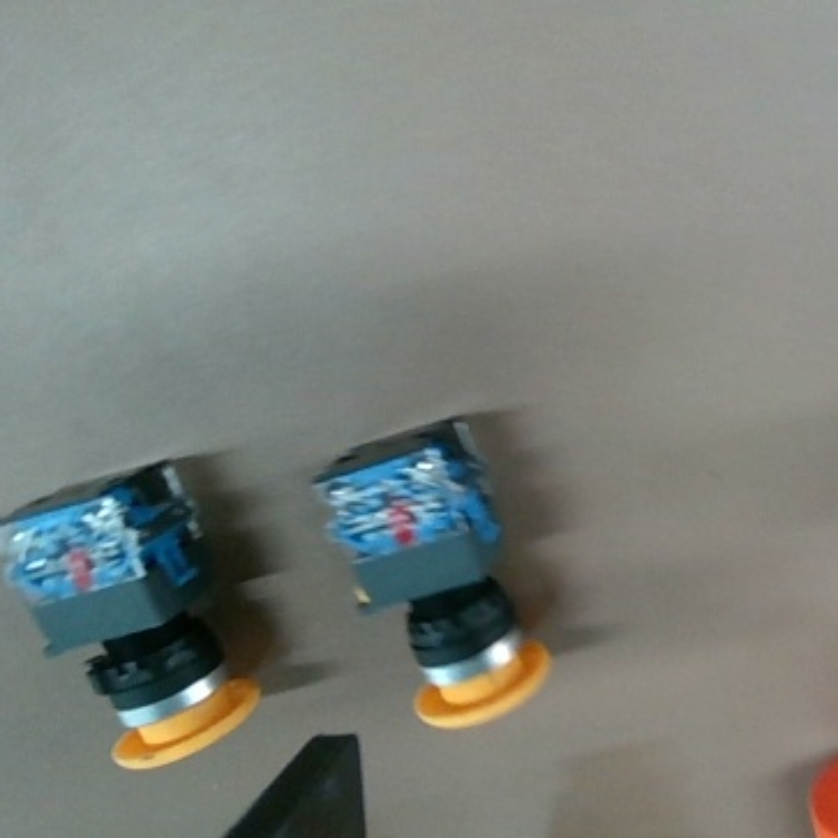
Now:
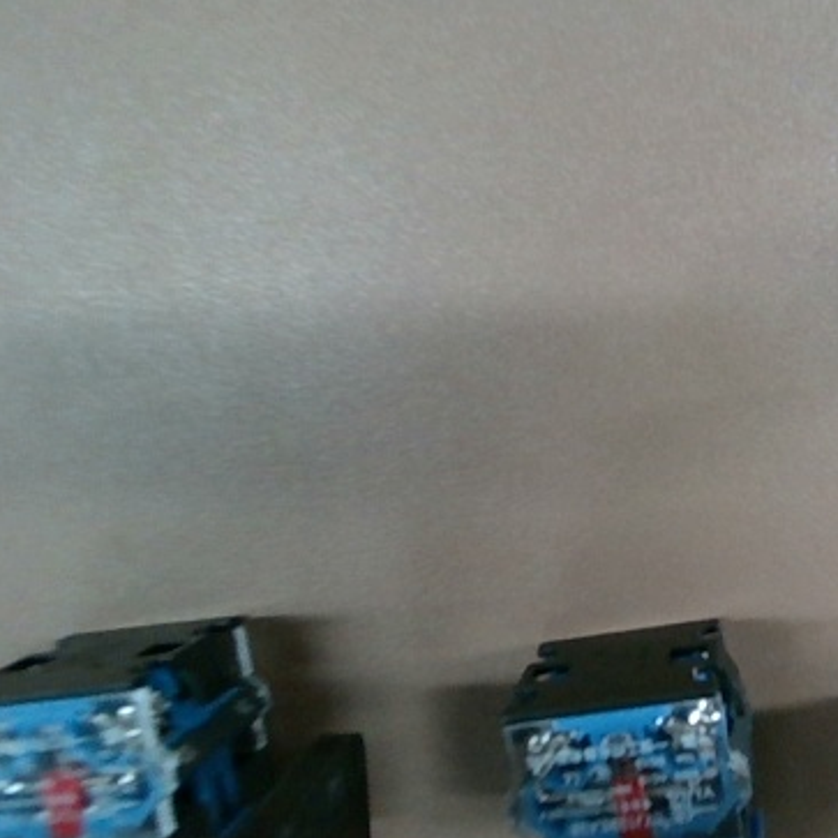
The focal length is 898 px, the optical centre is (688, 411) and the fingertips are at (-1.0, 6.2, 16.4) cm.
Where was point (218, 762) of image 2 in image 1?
[167, 542]
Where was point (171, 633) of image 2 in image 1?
[123, 473]
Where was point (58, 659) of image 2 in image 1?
[58, 495]
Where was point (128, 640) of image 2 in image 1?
[98, 481]
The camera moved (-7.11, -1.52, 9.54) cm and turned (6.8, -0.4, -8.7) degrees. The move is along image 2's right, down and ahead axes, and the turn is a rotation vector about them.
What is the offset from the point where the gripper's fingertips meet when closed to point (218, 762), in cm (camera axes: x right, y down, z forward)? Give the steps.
In image 1: (167, 542)
Lens distortion: small
Without the rotation = (167, 542) rotated by (-6.8, 0.4, 8.7) degrees = (143, 570)
Shift in y = 570 - 762 = -192 px
Pixels from centre = 570 - 411 = 159 px
Depth = (focal length × move down - pixels from centre × move ahead) / shift = (898 × (-1.52) - 159 × 9.54) / (-192) = (-1364.96 - 1516.86) / (-192) = -2881.82 / (-192) = 15.0 cm
Right of the camera = (x - centre x) × depth / focal length = (218 - 688) × 15.0 / 898 = -7.9 cm
Down from the camera = (y - centre y) × depth / focal length = (762 - 411) × 15.0 / 898 = 5.9 cm
From the fingertips = (right, down, depth) - fingertips = (-7.9, 5.9, 15.0) - (-1.0, 6.2, 16.4) = (-6.9, -0.3, -1.4) cm
Between the fingers? no
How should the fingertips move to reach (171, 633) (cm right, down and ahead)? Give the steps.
In image 1: (123, 473)
Lens distortion: small
Without the rotation = (123, 473) rotated by (-6.8, 0.4, 8.7) degrees = (115, 494)
Shift in y = 494 - 633 = -139 px
Pixels from centre = 494 - 411 = 83 px
Depth = (focal length × move down - pixels from centre × move ahead) / shift = (898 × (-1.52) - 83 × 9.54) / (-139) = (-1364.96 - 791.82) / (-139) = -2156.78 / (-139) = 15.5 cm
Right of the camera = (x - centre x) × depth / focal length = (171 - 688) × 15.5 / 898 = -8.9 cm
Down from the camera = (y - centre y) × depth / focal length = (633 - 411) × 15.5 / 898 = 3.8 cm
From the fingertips = (right, down, depth) - fingertips = (-8.9, 3.8, 15.5) - (-1.0, 6.2, 16.4) = (-7.9, -2.4, -0.9) cm
Between the fingers? no
